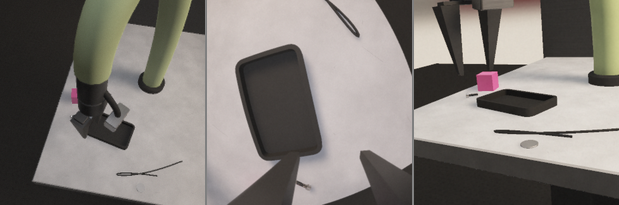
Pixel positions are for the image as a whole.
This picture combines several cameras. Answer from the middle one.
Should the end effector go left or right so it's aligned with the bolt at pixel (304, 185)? left
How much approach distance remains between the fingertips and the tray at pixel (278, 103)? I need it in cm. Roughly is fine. about 6 cm
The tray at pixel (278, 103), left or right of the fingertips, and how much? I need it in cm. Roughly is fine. left by 6 cm
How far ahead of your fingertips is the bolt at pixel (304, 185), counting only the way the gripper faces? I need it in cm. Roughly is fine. about 6 cm
